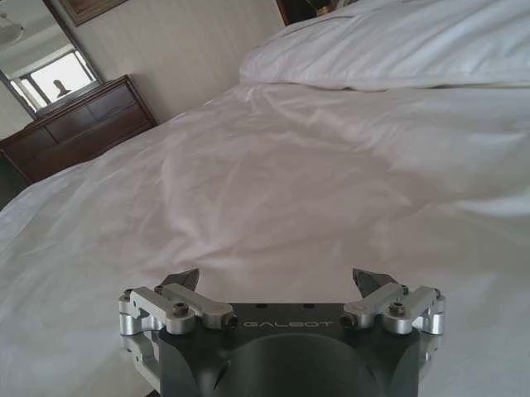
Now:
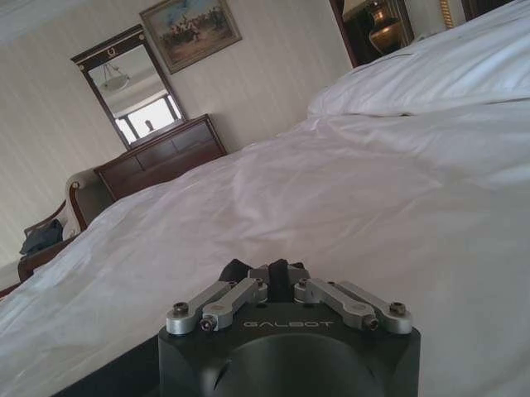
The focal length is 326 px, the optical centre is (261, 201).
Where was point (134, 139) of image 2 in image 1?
[43, 103]
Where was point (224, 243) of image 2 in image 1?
[155, 272]
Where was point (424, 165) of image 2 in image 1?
[382, 166]
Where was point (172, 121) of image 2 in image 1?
[88, 81]
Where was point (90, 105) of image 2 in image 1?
out of view
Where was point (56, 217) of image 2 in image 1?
out of view
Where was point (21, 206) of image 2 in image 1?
out of view
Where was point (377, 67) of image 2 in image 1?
[313, 30]
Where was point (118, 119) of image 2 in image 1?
[17, 79]
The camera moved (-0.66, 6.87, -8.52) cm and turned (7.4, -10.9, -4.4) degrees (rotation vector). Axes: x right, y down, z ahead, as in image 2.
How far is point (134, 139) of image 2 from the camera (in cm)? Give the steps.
Match in image 1: (43, 103)
Lens distortion: small
Without the rotation = (43, 103) rotated by (-7.4, 10.9, 4.4) degrees = (134, 142)
Disparity in y = 142 − 139 = 3 px, too small to triangulate
Estimated depth ≈ 331.2 cm
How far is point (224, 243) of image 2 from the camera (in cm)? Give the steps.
Match in image 1: (155, 272)
Lens distortion: small
Without the rotation = (155, 272) rotated by (-7.4, 10.9, 4.4) degrees = (211, 307)
Disparity in y = 307 − 243 = 64 px
Pixels from centre = 307 − 201 = 106 px
Depth = (focal length × move down − pixels from centre × move ahead) ÷ disparity = (326 × 6.87 − 106 × (-8.52)) ÷ 64 = (2239.62 − (-903.12)) ÷ 64 = 3142.74 ÷ 64 = 49.1 cm
